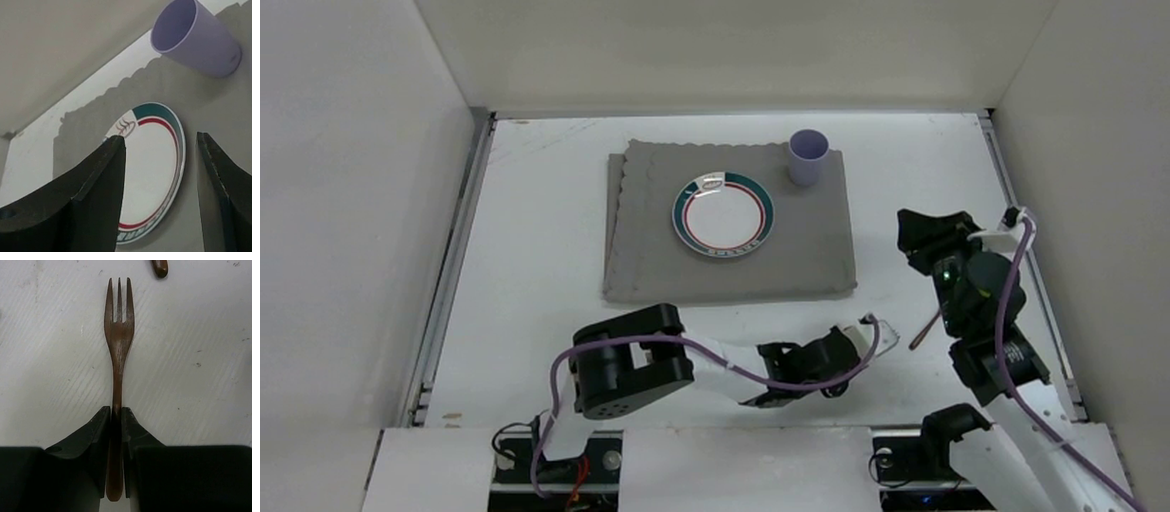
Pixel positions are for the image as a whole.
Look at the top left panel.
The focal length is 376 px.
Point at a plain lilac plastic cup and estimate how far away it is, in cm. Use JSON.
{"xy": [194, 36], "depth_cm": 42.4}
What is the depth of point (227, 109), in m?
0.47
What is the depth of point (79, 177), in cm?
9.8
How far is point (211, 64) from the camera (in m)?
0.47
